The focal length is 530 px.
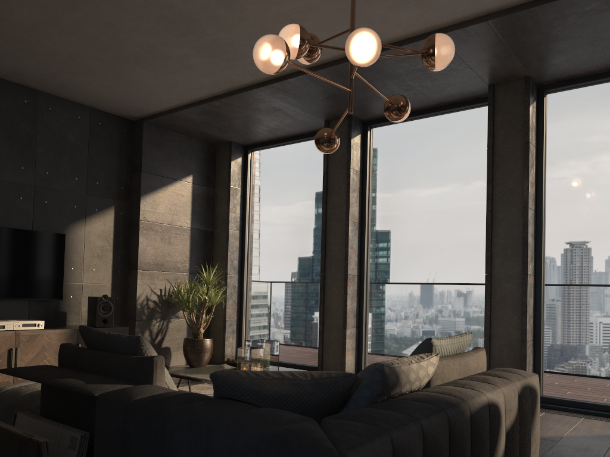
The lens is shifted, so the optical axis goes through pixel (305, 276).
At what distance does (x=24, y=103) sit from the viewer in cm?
546

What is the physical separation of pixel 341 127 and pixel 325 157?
386 mm

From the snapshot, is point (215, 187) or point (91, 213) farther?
point (215, 187)

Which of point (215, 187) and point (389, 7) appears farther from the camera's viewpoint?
point (215, 187)

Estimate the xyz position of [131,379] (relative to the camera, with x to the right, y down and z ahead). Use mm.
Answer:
(-732, 433, 2217)

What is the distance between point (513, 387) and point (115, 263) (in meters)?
5.06

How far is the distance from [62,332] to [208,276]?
178 centimetres

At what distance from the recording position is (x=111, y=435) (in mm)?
1874

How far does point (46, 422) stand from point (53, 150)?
4.20 metres

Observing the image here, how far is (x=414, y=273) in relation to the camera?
18.7 ft

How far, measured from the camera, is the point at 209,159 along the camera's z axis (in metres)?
7.23

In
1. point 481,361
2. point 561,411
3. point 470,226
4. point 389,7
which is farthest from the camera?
point 470,226

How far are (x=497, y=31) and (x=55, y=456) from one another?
4.04 metres

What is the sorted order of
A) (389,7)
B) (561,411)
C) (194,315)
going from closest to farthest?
(389,7), (561,411), (194,315)

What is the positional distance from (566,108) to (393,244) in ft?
6.98

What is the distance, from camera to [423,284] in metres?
5.63

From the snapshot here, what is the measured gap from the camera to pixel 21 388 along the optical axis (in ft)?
10.3

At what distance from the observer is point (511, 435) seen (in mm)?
2370

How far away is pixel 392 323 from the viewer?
19.2 ft

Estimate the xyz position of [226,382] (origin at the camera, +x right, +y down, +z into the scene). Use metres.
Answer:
(-0.27, 0.36, 1.78)

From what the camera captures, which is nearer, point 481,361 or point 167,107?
point 481,361

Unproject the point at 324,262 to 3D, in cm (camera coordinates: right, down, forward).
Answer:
(23, -16, 610)

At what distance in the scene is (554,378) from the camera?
4812 mm
